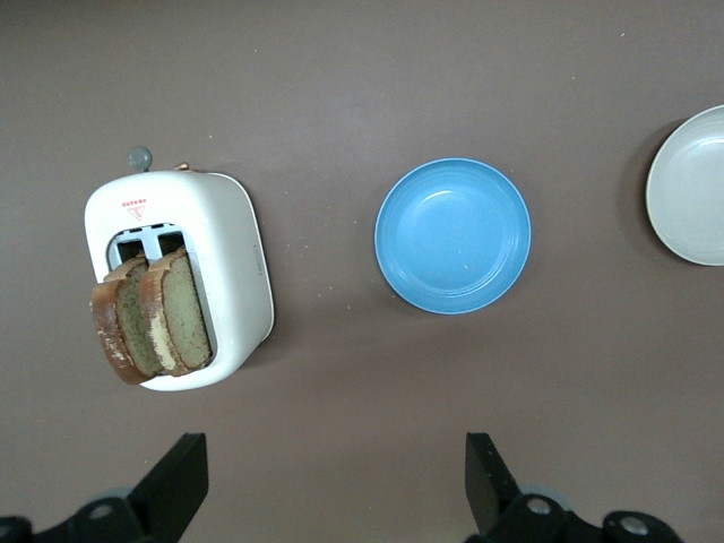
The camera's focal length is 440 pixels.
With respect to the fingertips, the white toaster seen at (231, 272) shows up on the left side of the frame.
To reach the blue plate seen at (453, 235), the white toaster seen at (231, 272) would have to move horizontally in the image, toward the right.
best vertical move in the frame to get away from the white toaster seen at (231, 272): down
